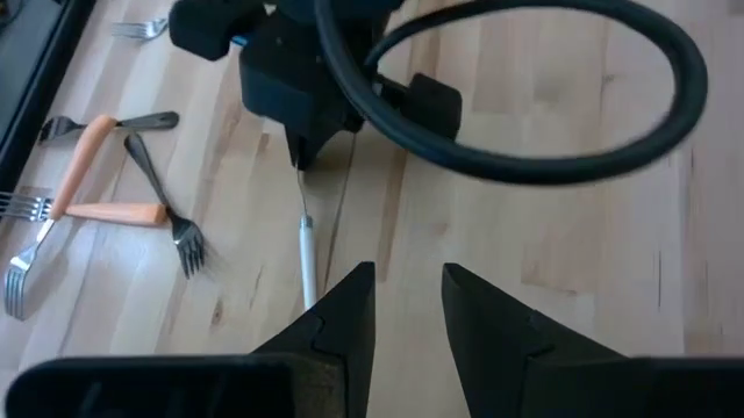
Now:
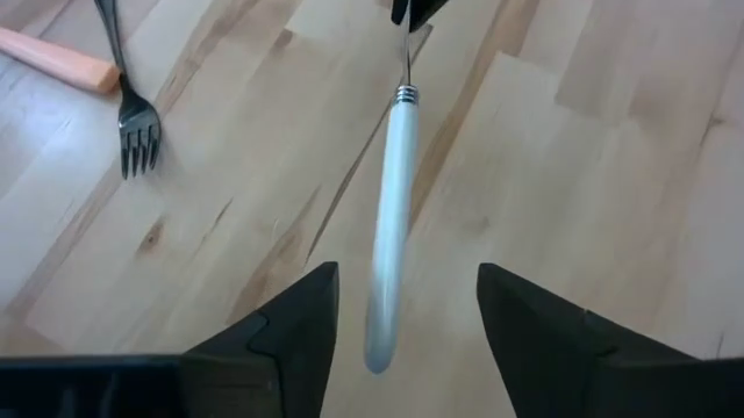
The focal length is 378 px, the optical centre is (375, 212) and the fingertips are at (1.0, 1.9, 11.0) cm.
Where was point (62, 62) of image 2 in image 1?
[128, 212]
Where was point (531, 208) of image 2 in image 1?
[477, 202]
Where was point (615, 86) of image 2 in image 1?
[517, 82]
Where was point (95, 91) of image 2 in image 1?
[154, 225]
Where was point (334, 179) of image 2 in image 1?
[326, 232]
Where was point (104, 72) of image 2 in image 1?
[155, 211]
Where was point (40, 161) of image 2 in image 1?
[136, 279]
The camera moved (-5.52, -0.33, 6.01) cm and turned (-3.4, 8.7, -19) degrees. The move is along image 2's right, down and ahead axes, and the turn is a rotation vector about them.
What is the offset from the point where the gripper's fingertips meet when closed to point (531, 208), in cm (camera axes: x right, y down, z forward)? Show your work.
Same point in image 1: (477, 202)
Lens distortion: small
With the camera's turn undone = (477, 202) rotated by (3.4, -8.7, 19) degrees = (420, 204)
Parallax in x = 420 - 531 = -111 px
Pixels from centre = 420 - 375 = 45 px
Depth = (focal length · move right - pixels from centre · move ahead) / parallax = (378 · (-5.52) - 45 · 6.01) / (-111) = (-2086.56 - 270.45) / (-111) = -2357.01 / (-111) = 21.2 cm
Right of the camera = (x - centre x) · depth / focal length = (531 - 375) · 21.2 / 378 = 8.7 cm
Down from the camera = (y - centre y) · depth / focal length = (208 - 212) · 21.2 / 378 = -0.2 cm
From the fingertips = (right, down, depth) - fingertips = (8.7, -0.2, 21.2) - (1.0, 1.9, 11.0) = (7.7, -2.1, 10.2) cm
Between the fingers? no
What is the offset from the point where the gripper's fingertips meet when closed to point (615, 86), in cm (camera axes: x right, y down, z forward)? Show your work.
Same point in image 1: (517, 82)
Lens distortion: small
With the camera's turn undone = (517, 82) rotated by (3.4, -8.7, 19) degrees = (494, 107)
Parallax in x = 494 - 615 = -121 px
Pixels from centre = 494 - 375 = 119 px
Depth = (focal length · move right - pixels from centre · move ahead) / parallax = (378 · (-5.52) - 119 · 6.01) / (-121) = (-2086.56 - 715.19) / (-121) = -2801.75 / (-121) = 23.2 cm
Right of the camera ≈ 15.0 cm
Down from the camera ≈ -7.8 cm
From the fingertips = (right, down, depth) - fingertips = (15.0, -7.8, 23.2) - (1.0, 1.9, 11.0) = (14.0, -9.7, 12.2) cm
Between the fingers? no
